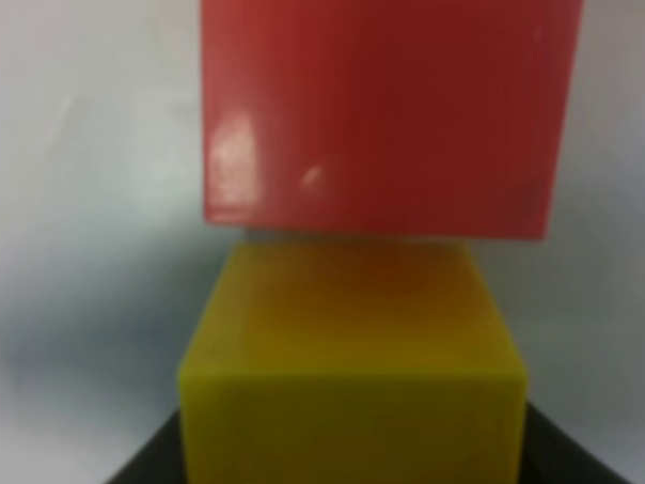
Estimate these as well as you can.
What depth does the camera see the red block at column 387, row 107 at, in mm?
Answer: 74 mm, roughly.
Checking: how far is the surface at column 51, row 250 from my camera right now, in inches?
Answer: Around 4.8 in.
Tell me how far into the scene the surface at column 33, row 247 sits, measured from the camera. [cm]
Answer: It's about 12.3 cm away.
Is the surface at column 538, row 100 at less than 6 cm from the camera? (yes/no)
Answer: No
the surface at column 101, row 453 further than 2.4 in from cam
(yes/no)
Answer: Yes
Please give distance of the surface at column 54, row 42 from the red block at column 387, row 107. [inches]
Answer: roughly 2.8 in
